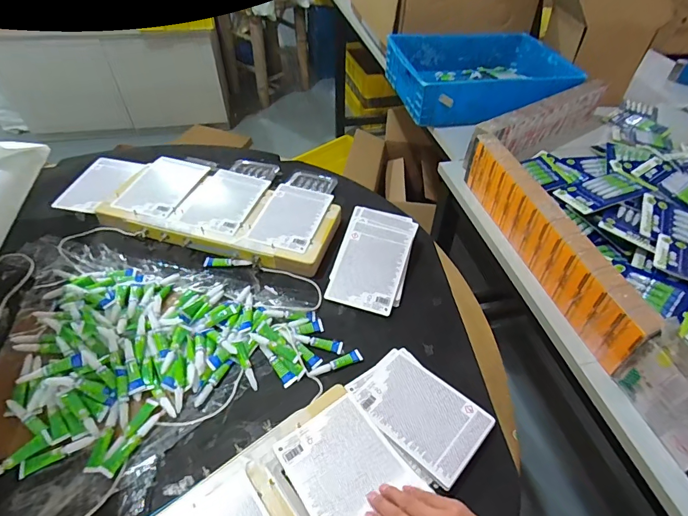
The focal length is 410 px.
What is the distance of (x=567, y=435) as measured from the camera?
128.6 cm

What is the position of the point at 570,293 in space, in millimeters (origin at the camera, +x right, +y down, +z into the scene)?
(377, 59, 653)

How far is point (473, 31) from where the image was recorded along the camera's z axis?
1.282m

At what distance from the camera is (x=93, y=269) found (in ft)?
2.425

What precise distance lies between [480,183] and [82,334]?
771mm

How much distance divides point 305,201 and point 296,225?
0.221ft

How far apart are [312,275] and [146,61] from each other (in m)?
2.073

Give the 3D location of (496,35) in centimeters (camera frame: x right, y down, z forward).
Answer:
(49.6, -72.0, 129.4)

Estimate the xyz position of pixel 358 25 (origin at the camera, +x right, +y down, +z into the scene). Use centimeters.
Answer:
(6.4, -96.6, 170.5)

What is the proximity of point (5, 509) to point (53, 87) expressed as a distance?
2.378m

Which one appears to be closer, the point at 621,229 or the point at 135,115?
the point at 621,229

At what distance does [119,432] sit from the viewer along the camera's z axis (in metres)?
0.535

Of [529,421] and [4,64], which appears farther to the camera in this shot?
[4,64]

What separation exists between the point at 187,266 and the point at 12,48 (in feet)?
6.913

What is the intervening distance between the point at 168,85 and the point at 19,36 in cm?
62.5

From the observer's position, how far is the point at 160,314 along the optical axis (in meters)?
0.646

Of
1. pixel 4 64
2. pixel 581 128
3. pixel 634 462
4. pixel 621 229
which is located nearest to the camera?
pixel 634 462

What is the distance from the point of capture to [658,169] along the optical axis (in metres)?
0.874

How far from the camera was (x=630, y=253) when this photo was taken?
74.6 centimetres

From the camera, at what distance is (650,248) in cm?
72.8

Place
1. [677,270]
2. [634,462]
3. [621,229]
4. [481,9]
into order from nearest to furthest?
[634,462] < [677,270] < [621,229] < [481,9]

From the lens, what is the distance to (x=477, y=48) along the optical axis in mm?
1325
